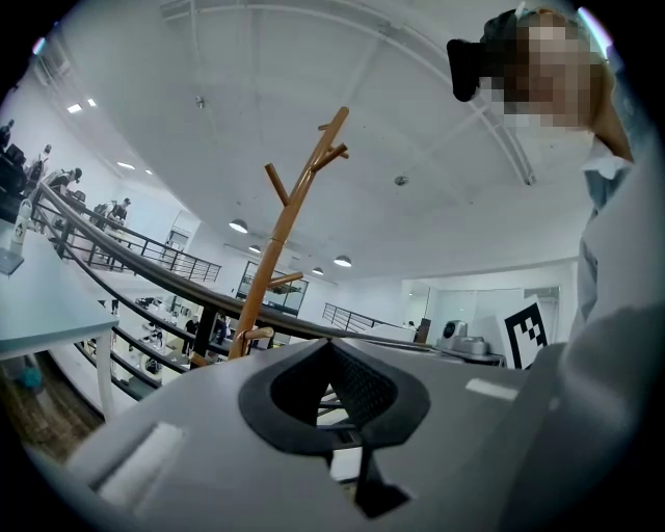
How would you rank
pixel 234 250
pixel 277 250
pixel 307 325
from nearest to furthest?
1. pixel 277 250
2. pixel 307 325
3. pixel 234 250

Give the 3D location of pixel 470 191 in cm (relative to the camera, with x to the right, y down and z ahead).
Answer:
(247.3, -127.9, 208.6)

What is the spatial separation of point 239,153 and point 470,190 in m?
4.490

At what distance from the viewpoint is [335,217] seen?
4061 millimetres

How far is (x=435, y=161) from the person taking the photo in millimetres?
1912

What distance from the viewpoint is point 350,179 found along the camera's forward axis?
9.272ft

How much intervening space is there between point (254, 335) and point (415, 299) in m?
5.093

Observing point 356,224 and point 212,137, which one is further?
point 356,224

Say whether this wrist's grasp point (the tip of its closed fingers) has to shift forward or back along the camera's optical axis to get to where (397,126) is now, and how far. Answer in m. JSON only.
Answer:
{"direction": "forward", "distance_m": 1.536}

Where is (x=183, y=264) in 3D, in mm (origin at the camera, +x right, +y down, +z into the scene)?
(-4519, 18, 3794)

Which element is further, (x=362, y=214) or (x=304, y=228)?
(x=304, y=228)

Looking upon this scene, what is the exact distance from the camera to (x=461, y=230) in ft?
9.394

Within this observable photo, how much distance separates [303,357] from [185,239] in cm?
591.9

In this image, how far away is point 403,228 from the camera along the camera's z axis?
11.990 ft

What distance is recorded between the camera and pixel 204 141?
2.203 metres

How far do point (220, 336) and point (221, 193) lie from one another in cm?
534.6

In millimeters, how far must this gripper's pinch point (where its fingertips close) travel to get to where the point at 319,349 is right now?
24

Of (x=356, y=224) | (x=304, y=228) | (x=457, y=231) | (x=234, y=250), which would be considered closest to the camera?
(x=457, y=231)

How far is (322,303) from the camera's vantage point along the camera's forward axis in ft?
21.448

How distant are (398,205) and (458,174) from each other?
132.7 centimetres

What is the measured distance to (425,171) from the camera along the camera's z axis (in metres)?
2.159

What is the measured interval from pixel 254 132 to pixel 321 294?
5.887 metres

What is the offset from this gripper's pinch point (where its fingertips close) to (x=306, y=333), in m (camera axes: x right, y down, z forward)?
(-0.116, 0.256, 0.553)

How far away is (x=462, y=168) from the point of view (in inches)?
70.82

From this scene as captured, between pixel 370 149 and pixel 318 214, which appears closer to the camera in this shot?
pixel 370 149

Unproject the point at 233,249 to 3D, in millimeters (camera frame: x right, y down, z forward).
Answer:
(-4167, -601, 6119)

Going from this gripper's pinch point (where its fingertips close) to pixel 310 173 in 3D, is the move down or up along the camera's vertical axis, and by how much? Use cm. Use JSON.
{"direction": "up", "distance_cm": 26.0}
